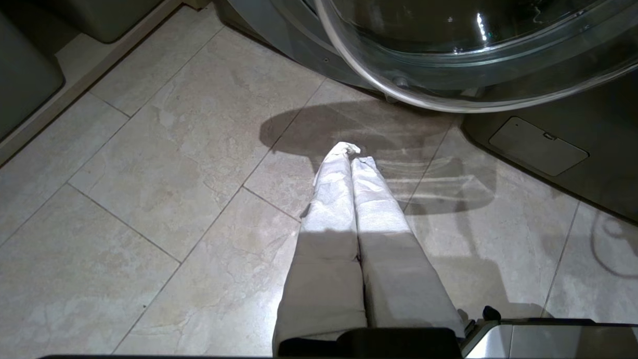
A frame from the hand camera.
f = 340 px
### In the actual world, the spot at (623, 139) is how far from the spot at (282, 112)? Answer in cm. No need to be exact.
approximately 70 cm

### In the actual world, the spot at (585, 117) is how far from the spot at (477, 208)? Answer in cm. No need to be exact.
approximately 27 cm

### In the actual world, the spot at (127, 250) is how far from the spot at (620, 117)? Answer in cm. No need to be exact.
approximately 96 cm

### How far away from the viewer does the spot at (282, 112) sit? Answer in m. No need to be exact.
approximately 0.86 m

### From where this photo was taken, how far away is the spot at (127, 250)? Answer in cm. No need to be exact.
approximately 71 cm

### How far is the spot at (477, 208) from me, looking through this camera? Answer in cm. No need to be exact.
approximately 77 cm

